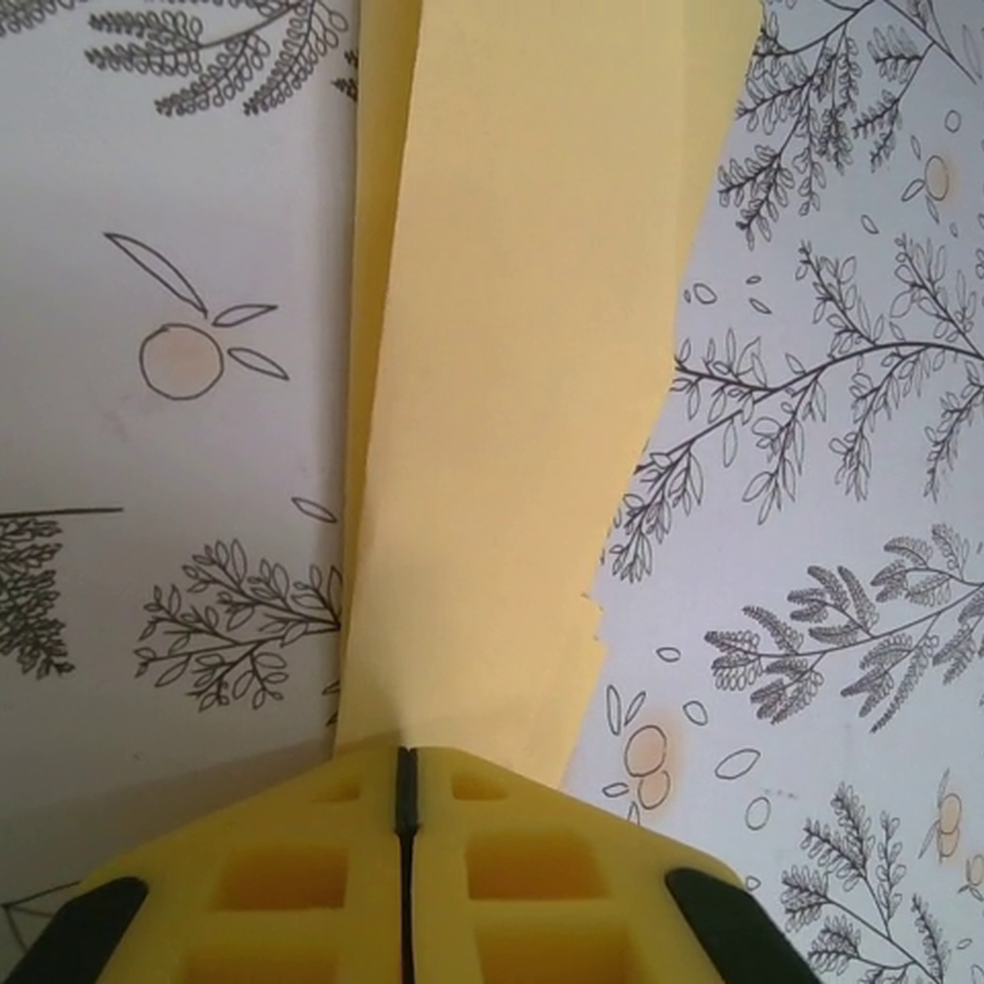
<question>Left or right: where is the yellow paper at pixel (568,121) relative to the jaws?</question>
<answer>right</answer>
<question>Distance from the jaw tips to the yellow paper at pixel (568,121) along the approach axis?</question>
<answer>approximately 4.4cm</answer>
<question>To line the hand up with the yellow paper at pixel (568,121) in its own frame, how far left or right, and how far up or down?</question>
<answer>right by 2.1cm, up by 7.0cm</answer>
